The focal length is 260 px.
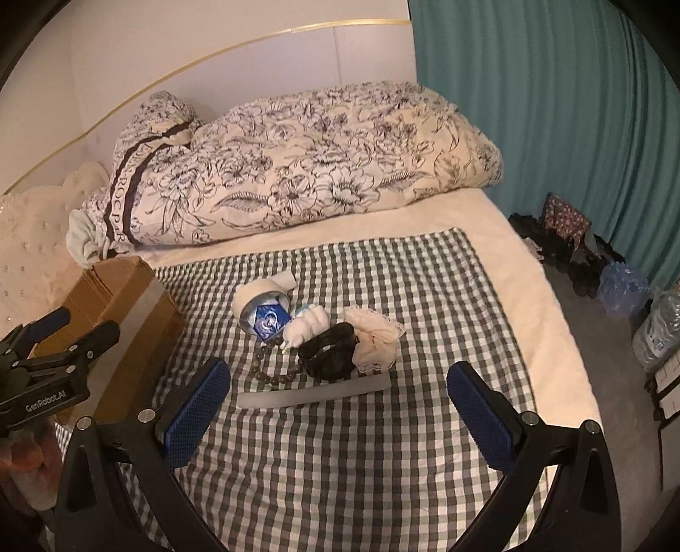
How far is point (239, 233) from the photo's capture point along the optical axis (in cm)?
55.4

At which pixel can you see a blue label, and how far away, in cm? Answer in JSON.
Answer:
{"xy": [262, 308], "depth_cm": 36.1}

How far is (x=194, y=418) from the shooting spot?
7.3 centimetres

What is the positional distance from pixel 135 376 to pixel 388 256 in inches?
17.38

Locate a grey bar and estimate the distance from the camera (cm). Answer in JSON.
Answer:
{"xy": [315, 393], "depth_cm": 29.4}

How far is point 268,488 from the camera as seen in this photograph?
0.215 meters

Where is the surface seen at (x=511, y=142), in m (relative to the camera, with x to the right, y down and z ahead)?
(0.909, -0.757, 1.009)

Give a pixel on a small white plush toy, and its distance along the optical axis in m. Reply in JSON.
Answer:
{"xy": [308, 325], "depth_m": 0.326}

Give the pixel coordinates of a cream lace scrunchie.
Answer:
[374,336]

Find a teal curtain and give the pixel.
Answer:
(553, 106)

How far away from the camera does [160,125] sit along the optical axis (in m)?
0.628

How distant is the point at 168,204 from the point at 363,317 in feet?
1.719

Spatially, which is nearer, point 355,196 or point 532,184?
point 355,196

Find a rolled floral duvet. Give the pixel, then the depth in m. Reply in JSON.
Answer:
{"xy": [298, 166], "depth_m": 0.523}

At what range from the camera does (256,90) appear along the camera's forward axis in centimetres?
91.0

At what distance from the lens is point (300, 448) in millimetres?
246

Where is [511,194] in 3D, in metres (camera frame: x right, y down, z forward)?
(1.015, -0.540, 1.245)

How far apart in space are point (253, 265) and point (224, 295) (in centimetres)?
8.4

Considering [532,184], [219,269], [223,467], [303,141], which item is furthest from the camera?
[532,184]

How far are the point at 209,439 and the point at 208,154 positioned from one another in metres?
0.606

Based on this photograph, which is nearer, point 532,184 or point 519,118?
point 519,118

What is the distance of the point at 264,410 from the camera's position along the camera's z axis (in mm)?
287

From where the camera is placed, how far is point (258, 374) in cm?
32.4
